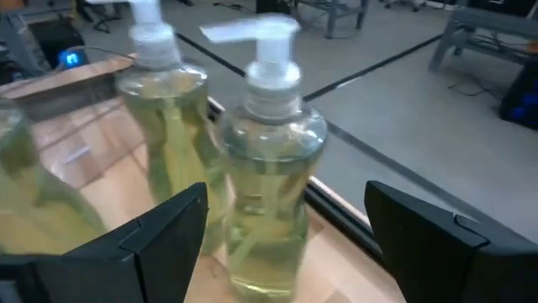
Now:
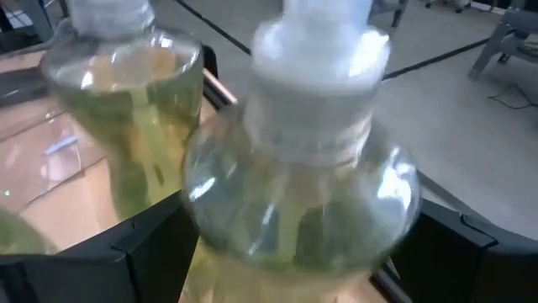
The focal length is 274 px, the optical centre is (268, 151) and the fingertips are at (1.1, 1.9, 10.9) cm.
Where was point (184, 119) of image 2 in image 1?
[195, 118]
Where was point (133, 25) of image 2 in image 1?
[169, 61]
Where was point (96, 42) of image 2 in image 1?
[146, 71]
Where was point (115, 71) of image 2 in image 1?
[157, 87]
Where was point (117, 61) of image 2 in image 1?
[158, 81]
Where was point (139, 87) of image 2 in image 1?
[169, 97]
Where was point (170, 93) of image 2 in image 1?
[188, 100]
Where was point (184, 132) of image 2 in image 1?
[193, 125]
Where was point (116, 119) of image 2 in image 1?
[155, 115]
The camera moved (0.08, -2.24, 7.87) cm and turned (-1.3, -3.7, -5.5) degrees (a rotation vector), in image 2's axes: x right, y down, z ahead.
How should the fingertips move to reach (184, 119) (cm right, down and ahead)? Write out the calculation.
Same point in image 1: (195, 118)
Lens distortion: small
Without the rotation = (195, 118) rotated by (1.3, 3.7, 5.5) degrees = (217, 106)
Shift in x = 217 - 184 = 33 px
Pixels from centre = 217 - 268 = -51 px
Depth = (focal length · move right - pixels from centre · move ahead) / shift = (274 · 0.08 - (-51) · 7.87) / 33 = (21.92 - (-401.37)) / 33 = 423.29 / 33 = 12.8 cm
Right of the camera = (x - centre x) · depth / focal length = (184 - 268) · 12.8 / 274 = -3.9 cm
Down from the camera = (y - centre y) · depth / focal length = (119 - 151) · 12.8 / 274 = -1.5 cm
Offset = (right, down, depth) - fingertips = (-3.9, -1.5, 12.8) - (1.1, 1.9, 10.9) = (-5.0, -3.4, 1.9) cm
Between the fingers? no
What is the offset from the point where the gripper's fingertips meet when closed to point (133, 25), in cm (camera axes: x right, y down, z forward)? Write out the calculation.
Same point in image 1: (169, 61)
Lens distortion: small
Without the rotation = (169, 61) rotated by (1.3, 3.7, 5.5) degrees = (197, 48)
Shift in x = 197 - 133 = 64 px
Pixels from centre = 197 - 268 = -71 px
Depth = (focal length · move right - pixels from centre · move ahead) / shift = (274 · 0.08 - (-71) · 7.87) / 64 = (21.92 - (-558.77)) / 64 = 580.69 / 64 = 9.1 cm
Right of the camera = (x - centre x) · depth / focal length = (133 - 268) · 9.1 / 274 = -4.5 cm
Down from the camera = (y - centre y) · depth / focal length = (25 - 151) · 9.1 / 274 = -4.2 cm
Offset = (right, down, depth) - fingertips = (-4.5, -4.2, 9.1) - (1.1, 1.9, 10.9) = (-5.6, -6.1, -1.8) cm
Between the fingers? no
